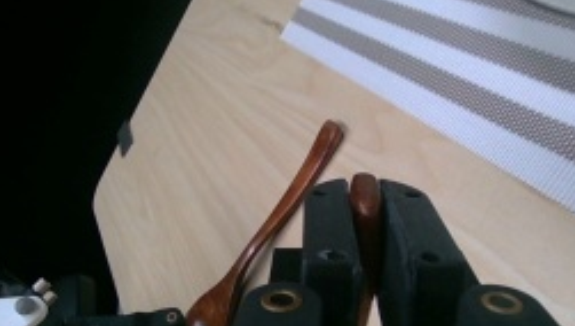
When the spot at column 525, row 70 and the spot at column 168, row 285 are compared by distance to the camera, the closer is the spot at column 525, row 70.
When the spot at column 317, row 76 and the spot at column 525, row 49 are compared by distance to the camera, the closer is the spot at column 525, row 49.
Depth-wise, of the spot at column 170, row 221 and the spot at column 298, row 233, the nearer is the spot at column 298, row 233.
